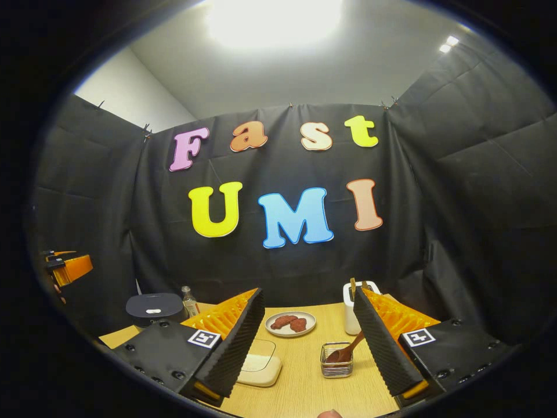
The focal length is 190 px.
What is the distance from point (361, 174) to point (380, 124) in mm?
530

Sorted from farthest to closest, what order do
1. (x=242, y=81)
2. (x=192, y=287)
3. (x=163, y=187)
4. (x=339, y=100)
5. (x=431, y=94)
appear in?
(x=339, y=100), (x=242, y=81), (x=163, y=187), (x=192, y=287), (x=431, y=94)

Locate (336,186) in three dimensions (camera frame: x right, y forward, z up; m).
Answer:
(0.316, 0.983, 0.146)

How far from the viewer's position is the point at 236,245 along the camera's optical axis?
0.969 metres

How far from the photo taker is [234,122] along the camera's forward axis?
1166 millimetres

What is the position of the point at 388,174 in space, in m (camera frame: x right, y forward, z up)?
(0.659, 0.968, 0.246)

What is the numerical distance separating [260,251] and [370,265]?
0.610m

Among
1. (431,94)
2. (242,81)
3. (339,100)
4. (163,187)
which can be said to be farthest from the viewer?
(339,100)

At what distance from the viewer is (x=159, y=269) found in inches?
37.97

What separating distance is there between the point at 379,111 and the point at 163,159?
167.4 cm

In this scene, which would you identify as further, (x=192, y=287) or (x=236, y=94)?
(x=236, y=94)

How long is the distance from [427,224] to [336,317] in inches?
29.16

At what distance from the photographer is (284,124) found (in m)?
1.117

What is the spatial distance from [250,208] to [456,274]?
1.158 metres

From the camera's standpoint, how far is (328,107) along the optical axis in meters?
1.145

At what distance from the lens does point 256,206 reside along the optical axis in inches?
39.38

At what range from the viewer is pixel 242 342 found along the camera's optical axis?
0.259 ft

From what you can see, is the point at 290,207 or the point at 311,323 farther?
the point at 290,207

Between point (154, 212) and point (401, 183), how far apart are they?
158.0cm

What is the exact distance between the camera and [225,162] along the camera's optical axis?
108.1 cm

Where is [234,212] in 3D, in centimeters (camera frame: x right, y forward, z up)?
(-23.9, 99.0, -2.2)

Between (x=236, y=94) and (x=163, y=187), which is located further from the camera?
(x=236, y=94)

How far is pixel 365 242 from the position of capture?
2.980ft
